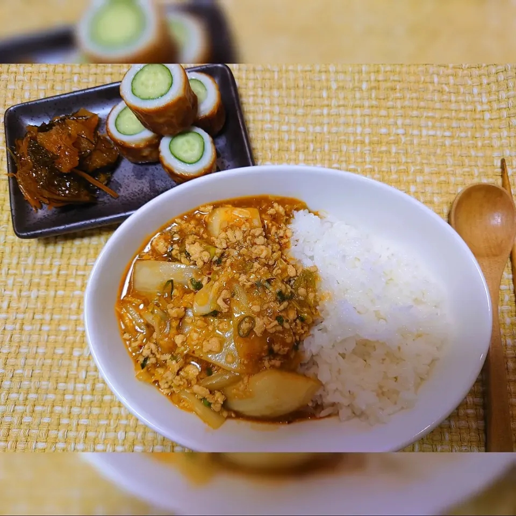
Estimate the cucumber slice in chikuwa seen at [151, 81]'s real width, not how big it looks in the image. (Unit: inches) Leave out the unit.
0.8
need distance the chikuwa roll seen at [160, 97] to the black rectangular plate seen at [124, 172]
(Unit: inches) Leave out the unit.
2.3
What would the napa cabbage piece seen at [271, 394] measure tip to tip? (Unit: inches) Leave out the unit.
2.0
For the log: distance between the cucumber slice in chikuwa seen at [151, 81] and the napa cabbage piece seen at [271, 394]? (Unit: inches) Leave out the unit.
7.4
